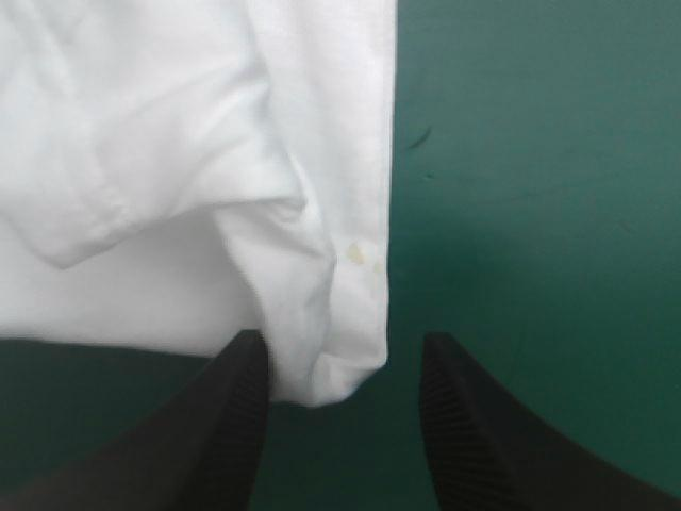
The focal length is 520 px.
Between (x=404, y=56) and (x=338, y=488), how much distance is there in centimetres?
12.5

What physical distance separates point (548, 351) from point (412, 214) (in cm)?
5.6

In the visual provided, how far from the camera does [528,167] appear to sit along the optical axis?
139 millimetres

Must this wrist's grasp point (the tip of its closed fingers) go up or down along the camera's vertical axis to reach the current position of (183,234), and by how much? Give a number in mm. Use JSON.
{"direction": "up", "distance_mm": 31}

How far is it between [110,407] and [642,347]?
15.3cm

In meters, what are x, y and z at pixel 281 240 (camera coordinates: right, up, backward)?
(-0.013, -0.002, -0.122)

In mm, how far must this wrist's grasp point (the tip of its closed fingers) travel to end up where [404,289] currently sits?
33

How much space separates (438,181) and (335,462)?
88 millimetres

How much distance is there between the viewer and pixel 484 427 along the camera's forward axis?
8.0cm

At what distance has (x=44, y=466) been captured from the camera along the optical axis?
0.158m

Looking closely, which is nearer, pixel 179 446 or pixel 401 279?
pixel 179 446

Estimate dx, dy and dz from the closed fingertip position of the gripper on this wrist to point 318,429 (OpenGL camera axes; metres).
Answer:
(-0.007, -0.026, -0.032)

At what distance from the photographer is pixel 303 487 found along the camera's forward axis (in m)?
0.158

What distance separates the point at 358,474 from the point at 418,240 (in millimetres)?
73

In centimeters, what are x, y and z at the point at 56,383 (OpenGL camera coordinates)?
(-8.0, -4.4, -15.1)

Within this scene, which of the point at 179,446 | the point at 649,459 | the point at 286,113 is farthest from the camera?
the point at 649,459

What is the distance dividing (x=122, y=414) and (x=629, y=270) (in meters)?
0.148

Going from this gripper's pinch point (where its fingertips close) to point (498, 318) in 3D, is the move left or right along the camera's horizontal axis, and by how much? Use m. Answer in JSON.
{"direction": "right", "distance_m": 0.043}

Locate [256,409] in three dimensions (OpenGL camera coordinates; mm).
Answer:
(-17, -36, -107)

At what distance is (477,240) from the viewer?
0.143 metres

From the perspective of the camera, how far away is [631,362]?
0.491 ft

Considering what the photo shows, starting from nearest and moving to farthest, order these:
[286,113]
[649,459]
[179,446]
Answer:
[179,446] → [286,113] → [649,459]

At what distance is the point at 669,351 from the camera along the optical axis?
15.0 centimetres

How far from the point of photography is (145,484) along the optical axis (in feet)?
0.208

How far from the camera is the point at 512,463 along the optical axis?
7.0 cm

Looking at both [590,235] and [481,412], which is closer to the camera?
[481,412]
